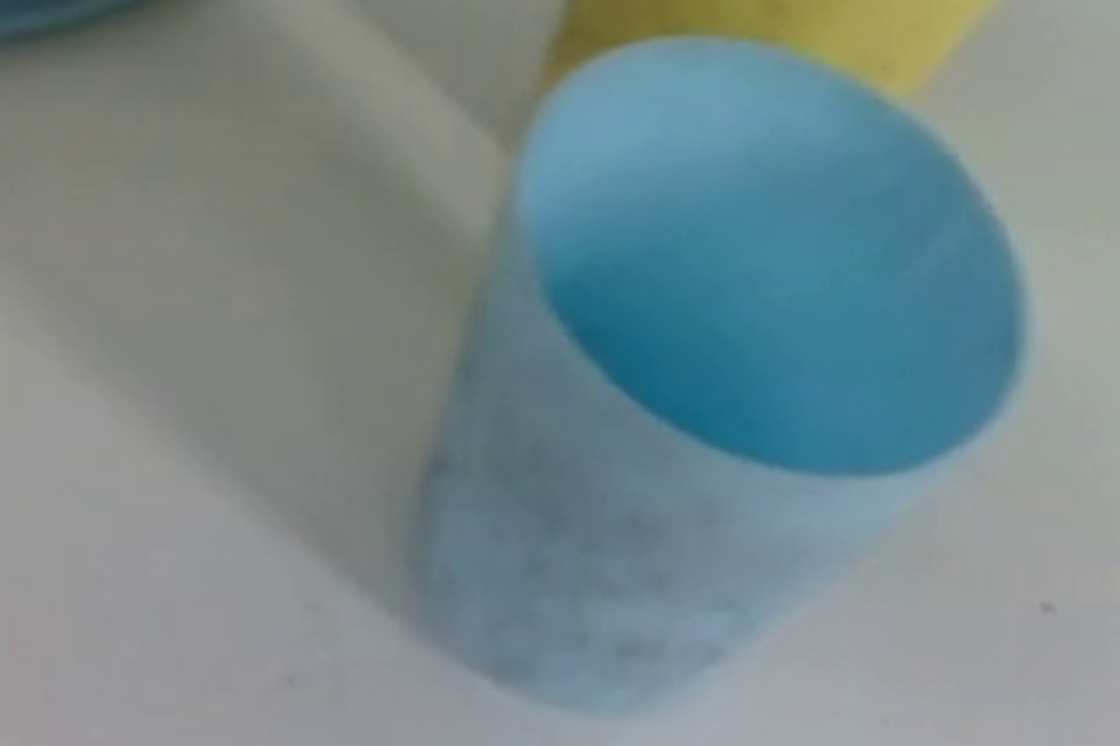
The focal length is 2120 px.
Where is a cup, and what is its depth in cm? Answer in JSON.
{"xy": [747, 327], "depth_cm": 33.5}
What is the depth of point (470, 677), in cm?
32.7
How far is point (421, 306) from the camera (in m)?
0.367
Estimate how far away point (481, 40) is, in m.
0.413
